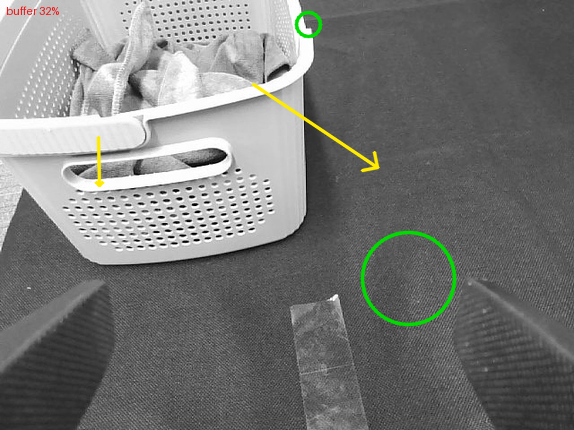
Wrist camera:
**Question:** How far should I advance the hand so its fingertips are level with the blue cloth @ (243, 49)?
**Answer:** around 43.5 cm

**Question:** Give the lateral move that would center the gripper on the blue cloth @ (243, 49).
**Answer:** left by 4.2 cm

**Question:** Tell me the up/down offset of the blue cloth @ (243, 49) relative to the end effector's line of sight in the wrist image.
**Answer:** up by 4.8 cm

